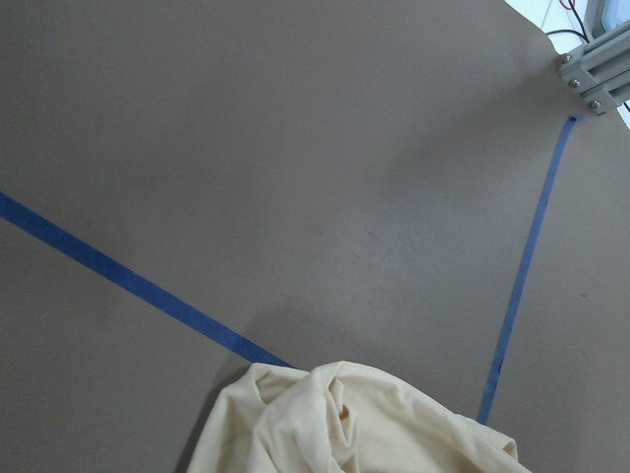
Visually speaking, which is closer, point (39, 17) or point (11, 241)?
point (11, 241)

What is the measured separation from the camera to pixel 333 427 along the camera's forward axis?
25.3 centimetres

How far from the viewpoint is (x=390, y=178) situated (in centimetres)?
33.6

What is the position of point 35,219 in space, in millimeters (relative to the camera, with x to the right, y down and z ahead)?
(-141, -10, 231)

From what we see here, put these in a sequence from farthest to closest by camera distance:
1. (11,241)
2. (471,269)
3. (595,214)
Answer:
1. (595,214)
2. (471,269)
3. (11,241)

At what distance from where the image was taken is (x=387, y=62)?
0.357m

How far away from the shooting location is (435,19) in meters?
0.391

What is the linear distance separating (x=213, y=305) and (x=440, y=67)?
272 millimetres

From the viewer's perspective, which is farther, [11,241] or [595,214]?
[595,214]

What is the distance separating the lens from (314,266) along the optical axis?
0.295 meters

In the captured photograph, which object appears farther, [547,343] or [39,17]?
[547,343]

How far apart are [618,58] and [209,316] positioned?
41.9 centimetres

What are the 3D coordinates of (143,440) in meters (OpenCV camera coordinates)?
(-0.088, 0.103, 0.233)

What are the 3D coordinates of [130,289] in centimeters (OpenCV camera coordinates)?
(-9.9, 2.7, 24.4)

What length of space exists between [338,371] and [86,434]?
132 millimetres

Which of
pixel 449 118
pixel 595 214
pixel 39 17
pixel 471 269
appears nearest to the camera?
pixel 39 17

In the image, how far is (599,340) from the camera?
40.1 cm

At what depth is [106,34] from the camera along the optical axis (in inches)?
10.46

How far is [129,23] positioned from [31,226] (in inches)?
5.27

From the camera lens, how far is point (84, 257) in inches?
9.36

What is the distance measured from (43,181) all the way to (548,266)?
0.377m

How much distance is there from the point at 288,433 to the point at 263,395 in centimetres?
3.1

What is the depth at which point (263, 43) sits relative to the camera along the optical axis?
311 millimetres
